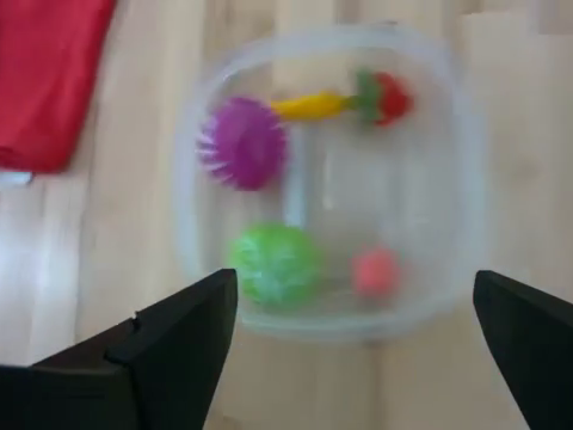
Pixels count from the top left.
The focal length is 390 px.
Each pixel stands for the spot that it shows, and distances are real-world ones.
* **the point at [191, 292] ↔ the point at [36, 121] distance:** 283 millimetres
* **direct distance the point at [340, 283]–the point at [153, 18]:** 257 millimetres
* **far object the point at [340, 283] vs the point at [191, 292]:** the point at [340, 283]
